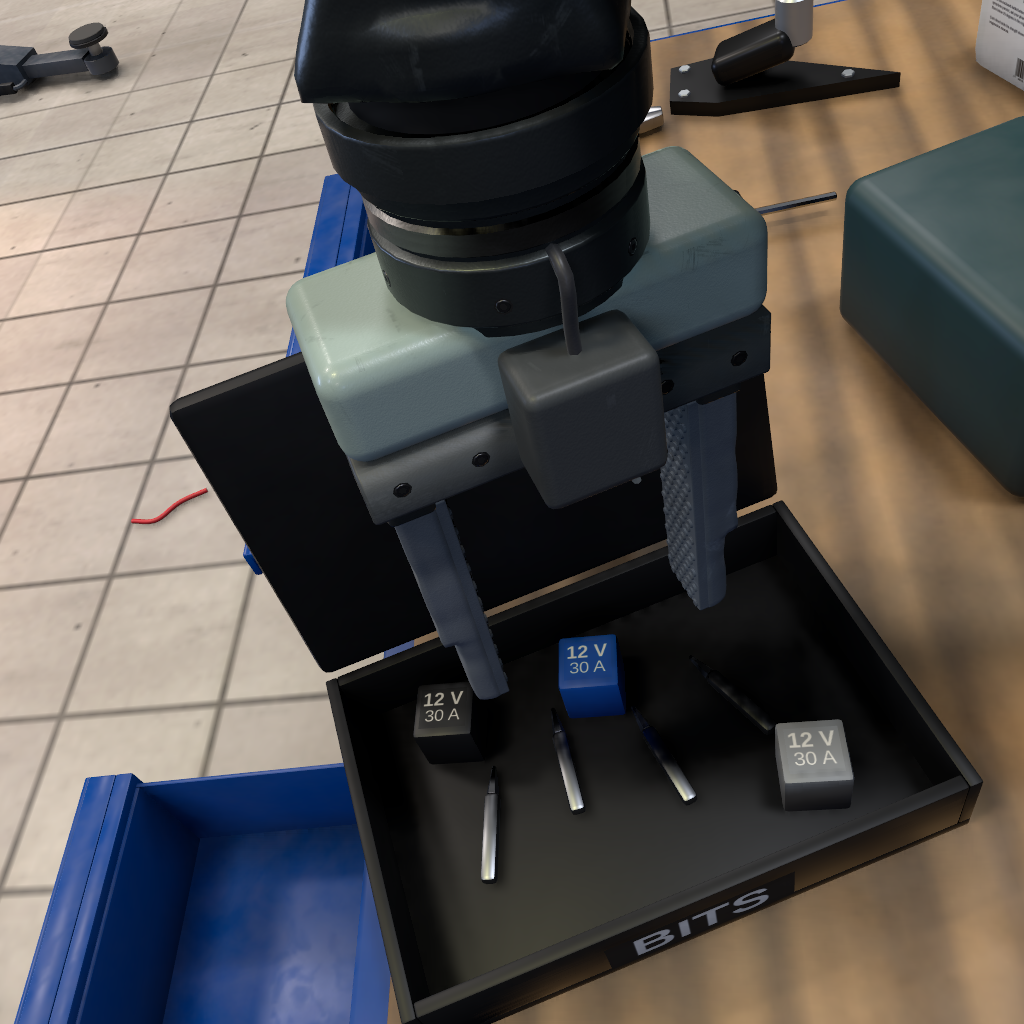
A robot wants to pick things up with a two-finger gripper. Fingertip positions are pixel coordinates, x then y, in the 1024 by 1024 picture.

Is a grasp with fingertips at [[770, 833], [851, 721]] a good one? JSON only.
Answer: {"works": true}

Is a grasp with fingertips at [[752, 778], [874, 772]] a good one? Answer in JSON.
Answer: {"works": true}

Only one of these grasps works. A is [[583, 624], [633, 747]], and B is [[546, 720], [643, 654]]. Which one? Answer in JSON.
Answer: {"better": "B", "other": "blocked"}

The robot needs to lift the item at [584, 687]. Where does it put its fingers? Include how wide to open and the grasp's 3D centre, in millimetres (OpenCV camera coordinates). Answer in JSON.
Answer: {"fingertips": [[547, 729], [654, 685]], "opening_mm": 55, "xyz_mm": [42, 92, 463]}

